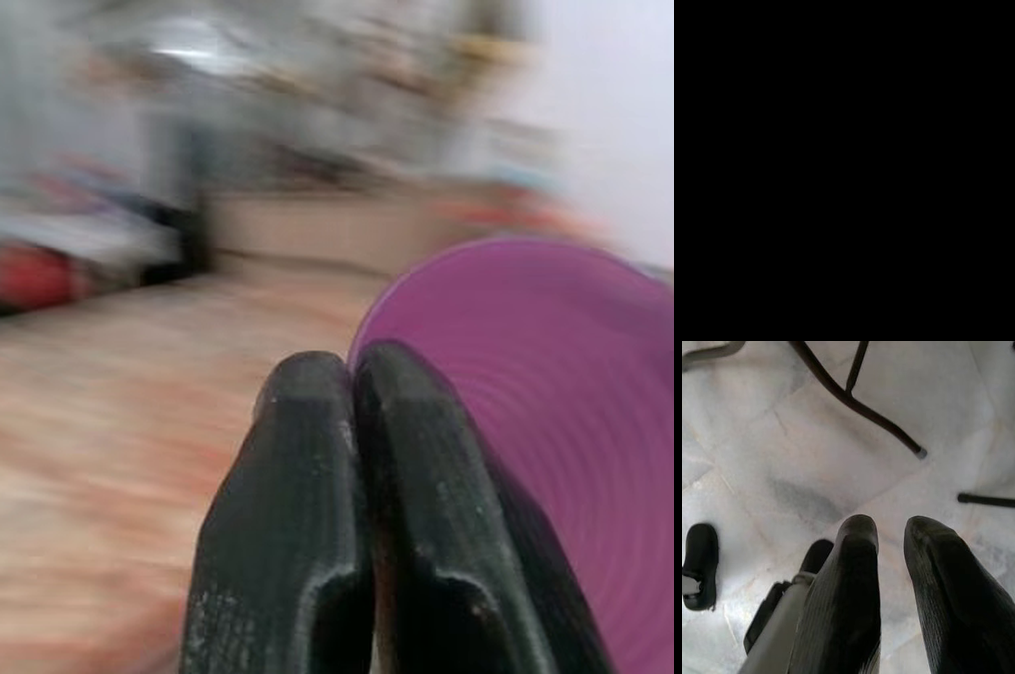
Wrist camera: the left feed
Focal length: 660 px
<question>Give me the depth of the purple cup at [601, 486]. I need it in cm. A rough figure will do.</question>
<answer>about 13 cm</answer>
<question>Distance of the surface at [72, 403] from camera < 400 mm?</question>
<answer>no</answer>
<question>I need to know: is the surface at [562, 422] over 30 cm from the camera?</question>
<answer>no</answer>
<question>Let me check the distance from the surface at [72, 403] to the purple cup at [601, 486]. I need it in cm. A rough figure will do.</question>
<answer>about 75 cm</answer>
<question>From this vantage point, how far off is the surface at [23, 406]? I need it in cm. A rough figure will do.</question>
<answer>about 78 cm</answer>
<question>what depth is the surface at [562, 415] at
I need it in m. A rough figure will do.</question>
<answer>about 0.13 m</answer>
